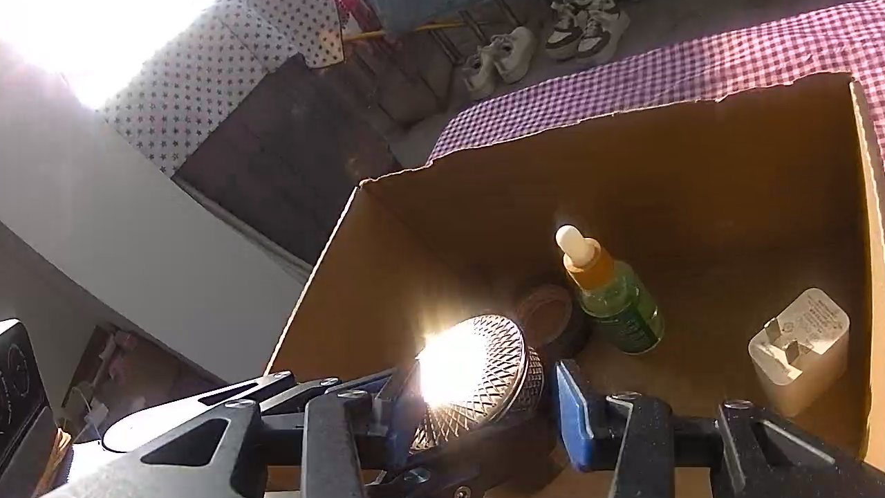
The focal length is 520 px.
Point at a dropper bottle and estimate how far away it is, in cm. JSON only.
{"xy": [624, 312], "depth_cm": 24.3}
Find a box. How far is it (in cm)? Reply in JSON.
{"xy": [740, 203], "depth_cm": 23.6}
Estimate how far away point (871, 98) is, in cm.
26.0
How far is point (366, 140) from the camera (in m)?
1.368
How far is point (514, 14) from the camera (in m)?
1.582
